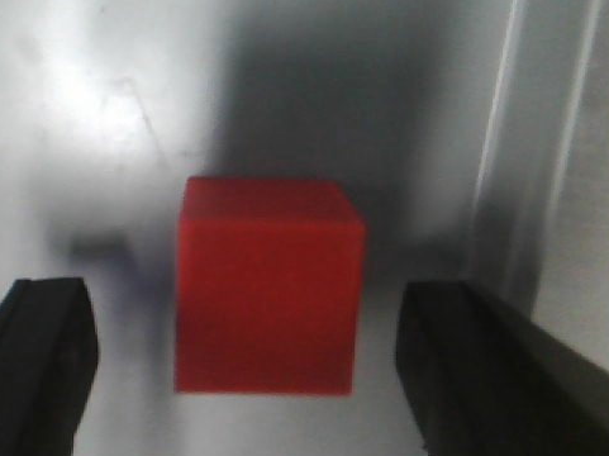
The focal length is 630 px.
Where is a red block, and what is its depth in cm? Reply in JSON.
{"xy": [270, 248], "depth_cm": 11.7}
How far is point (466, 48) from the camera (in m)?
0.140
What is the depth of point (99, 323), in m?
0.154
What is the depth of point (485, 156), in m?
0.145
